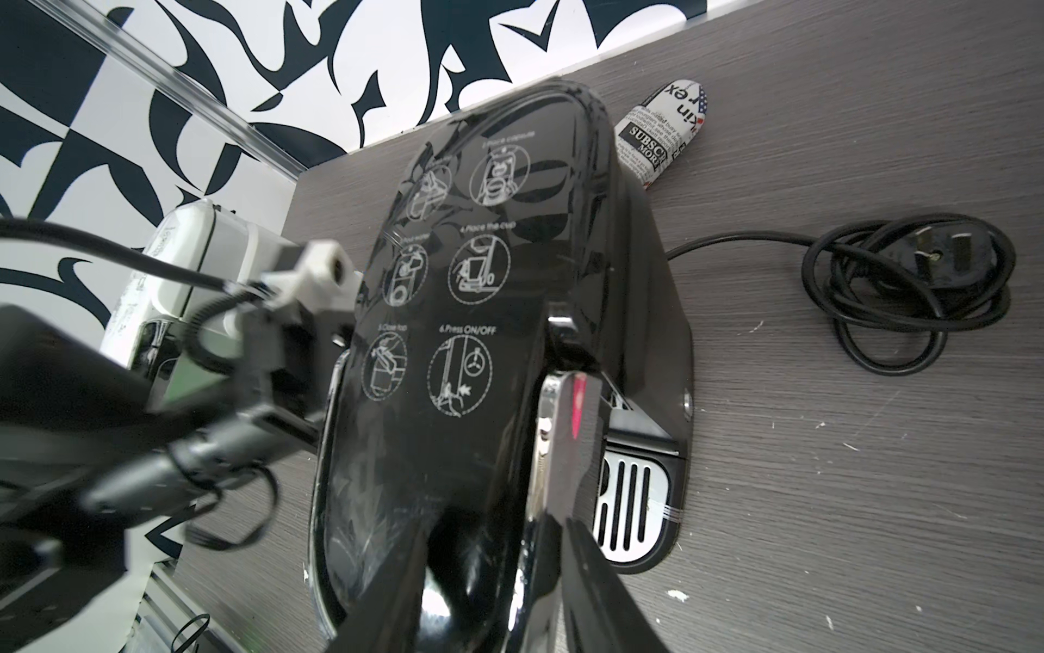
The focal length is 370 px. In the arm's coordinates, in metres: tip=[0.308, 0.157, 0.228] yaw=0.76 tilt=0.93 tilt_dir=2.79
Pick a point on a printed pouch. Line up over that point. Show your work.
Printed pouch: at (667, 129)
Where the gripper would land: (506, 537)
Offset right in the picture: about 0.048 m
Offset up in the picture: about 0.269 m
Picture right, in the arm's axes = (cos(yaw), sin(yaw)) = (cos(0.76), sin(0.76)) = (0.725, 0.689)
Picture up, in the arm's axes = (-sin(yaw), cos(yaw)) = (-0.689, 0.725)
Move = offset right * picture right + offset up * picture up = 0.048 * (0.725, 0.689) + 0.269 * (-0.689, 0.725) = (-0.151, 0.228) m
Target = tip + move = (0.308, 0.157) + (-0.151, 0.228) = (0.157, 0.385) m
Distance to move = sqrt((-0.151)^2 + 0.228^2) = 0.273 m
Already lined up (within 0.02 m)? 0.273 >= 0.02, so no
